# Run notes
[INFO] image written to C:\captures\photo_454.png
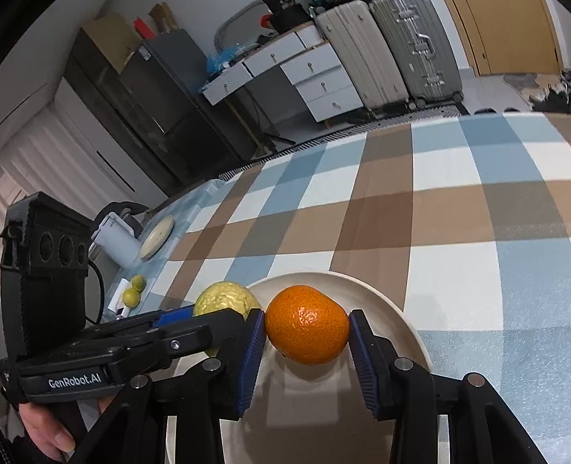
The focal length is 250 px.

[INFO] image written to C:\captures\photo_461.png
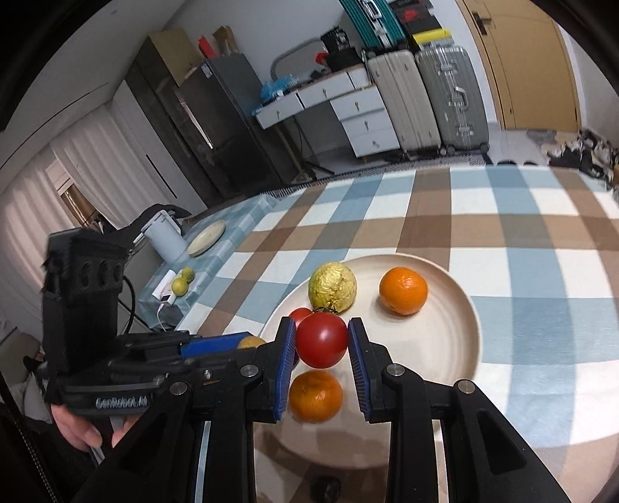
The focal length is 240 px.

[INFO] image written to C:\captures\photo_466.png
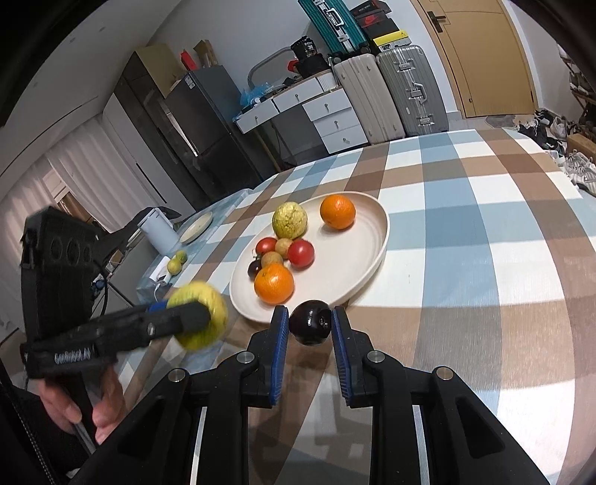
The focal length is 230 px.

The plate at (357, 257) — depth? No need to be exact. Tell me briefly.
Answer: The depth is 24 centimetres.
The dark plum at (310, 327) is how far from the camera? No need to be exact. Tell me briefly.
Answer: I'd estimate 12 centimetres.
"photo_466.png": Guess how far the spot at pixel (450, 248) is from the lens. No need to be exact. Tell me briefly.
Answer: It's roughly 19 centimetres from the lens.
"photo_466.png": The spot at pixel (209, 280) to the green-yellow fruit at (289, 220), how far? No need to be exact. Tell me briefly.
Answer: approx 19 centimetres
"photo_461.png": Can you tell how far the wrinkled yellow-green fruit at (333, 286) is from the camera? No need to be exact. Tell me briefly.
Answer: The depth is 22 centimetres.
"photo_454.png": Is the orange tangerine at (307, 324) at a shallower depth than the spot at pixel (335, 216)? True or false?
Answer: true
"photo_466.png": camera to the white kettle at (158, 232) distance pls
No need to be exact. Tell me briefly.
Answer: The depth is 103 centimetres.
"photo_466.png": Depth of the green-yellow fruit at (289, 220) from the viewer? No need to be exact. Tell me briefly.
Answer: It's roughly 30 centimetres from the lens.
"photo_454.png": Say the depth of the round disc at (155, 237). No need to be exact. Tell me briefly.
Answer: Looks like 85 centimetres.
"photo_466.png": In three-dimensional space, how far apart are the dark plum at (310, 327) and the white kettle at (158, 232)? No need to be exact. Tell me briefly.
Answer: Estimated: 123 centimetres.
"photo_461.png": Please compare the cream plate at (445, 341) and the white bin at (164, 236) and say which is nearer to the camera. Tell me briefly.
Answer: The cream plate.
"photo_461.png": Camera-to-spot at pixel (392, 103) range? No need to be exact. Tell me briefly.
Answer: I'd estimate 131 centimetres.
